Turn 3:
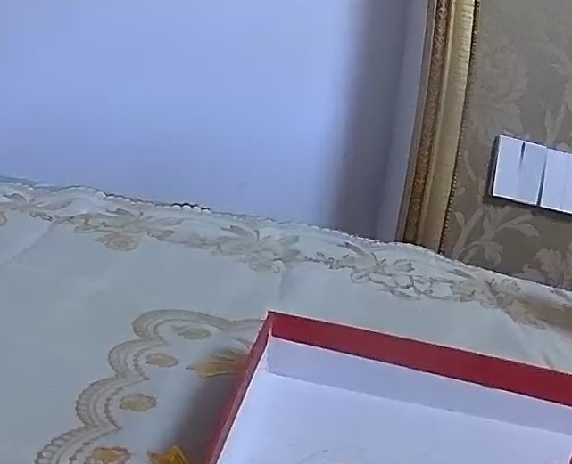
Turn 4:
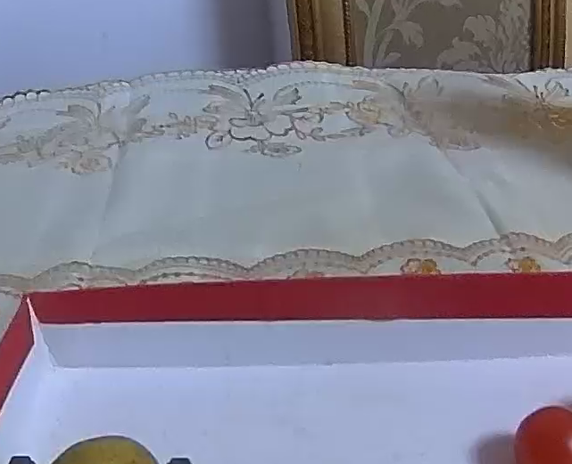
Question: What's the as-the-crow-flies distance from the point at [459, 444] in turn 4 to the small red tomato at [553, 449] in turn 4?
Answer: Approximately 1.4 in.

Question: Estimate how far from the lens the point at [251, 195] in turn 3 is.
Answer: Approximately 40.1 in.

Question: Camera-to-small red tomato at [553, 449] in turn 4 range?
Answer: Approximately 7.2 in.

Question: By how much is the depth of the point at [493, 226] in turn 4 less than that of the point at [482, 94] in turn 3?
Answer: 23.6 in.

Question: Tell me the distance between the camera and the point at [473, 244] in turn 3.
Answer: Approximately 38.8 in.

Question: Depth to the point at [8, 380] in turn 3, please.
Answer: Approximately 11.6 in.

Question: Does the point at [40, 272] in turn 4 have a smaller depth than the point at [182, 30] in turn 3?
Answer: Yes.

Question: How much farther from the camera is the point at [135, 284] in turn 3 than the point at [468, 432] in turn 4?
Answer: 9.9 in.

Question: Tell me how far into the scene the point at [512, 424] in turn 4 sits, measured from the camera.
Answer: Approximately 8.5 in.

